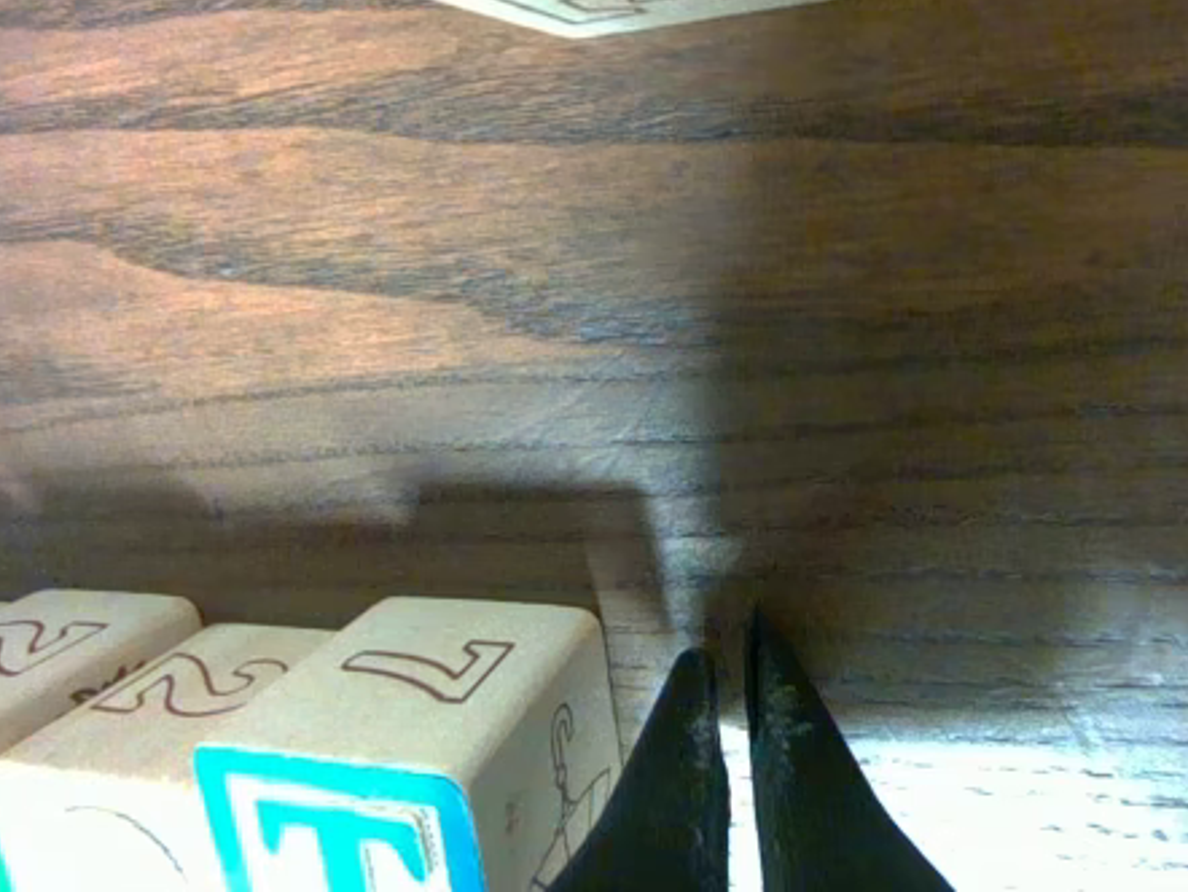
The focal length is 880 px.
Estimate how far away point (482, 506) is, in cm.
10.2
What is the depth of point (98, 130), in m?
0.10
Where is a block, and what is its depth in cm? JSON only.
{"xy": [412, 772], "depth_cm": 7.6}
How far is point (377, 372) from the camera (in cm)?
10.1
